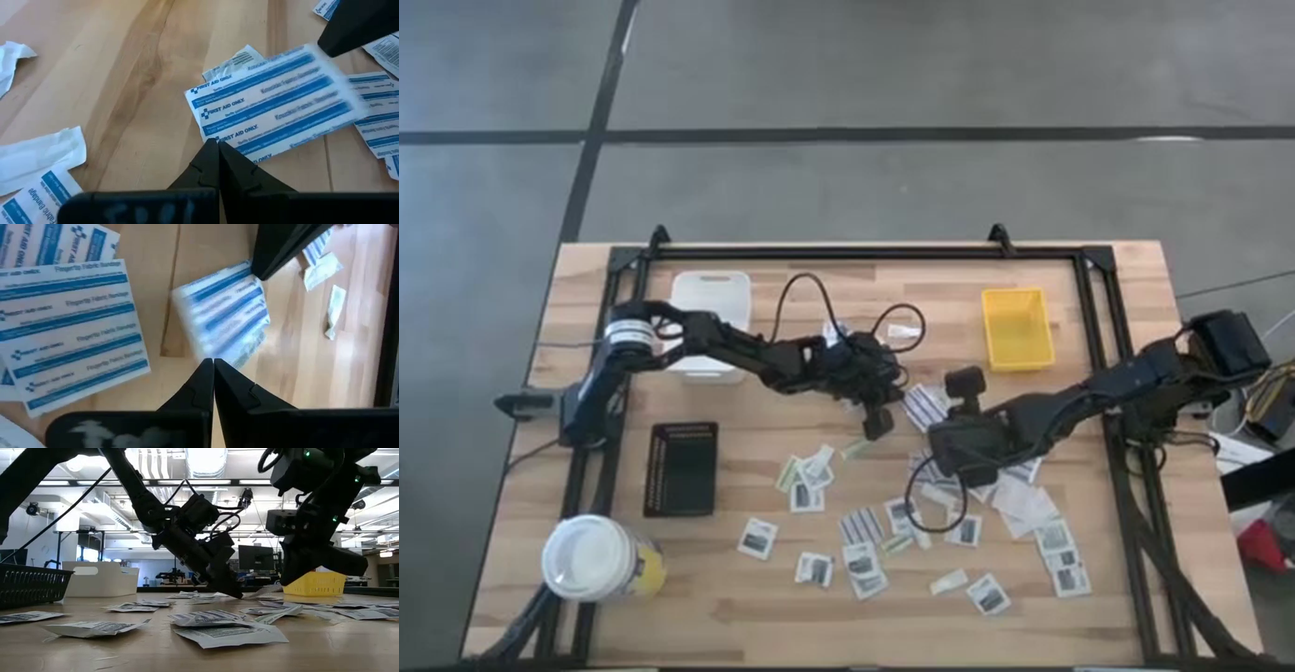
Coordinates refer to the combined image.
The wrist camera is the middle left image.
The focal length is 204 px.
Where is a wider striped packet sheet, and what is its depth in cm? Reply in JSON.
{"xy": [72, 330], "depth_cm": 9.7}
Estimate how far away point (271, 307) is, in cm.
17.2
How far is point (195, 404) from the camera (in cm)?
6.1
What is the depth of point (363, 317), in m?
0.268
